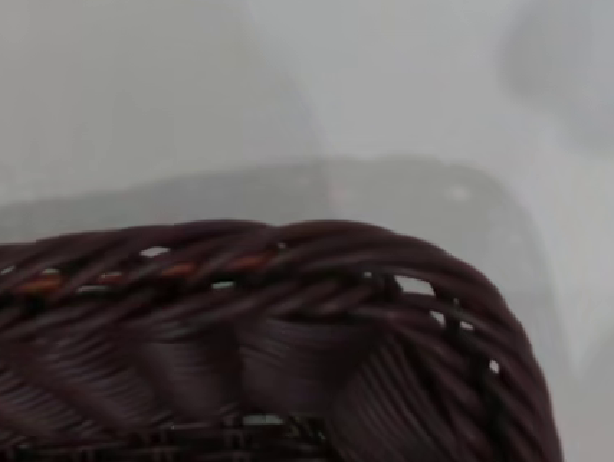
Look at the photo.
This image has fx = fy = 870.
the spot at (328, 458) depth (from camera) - 25cm.
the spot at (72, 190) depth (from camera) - 26cm.
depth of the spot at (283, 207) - 26cm.
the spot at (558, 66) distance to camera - 27cm.
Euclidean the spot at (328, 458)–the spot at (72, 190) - 11cm.
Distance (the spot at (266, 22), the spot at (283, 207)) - 6cm.
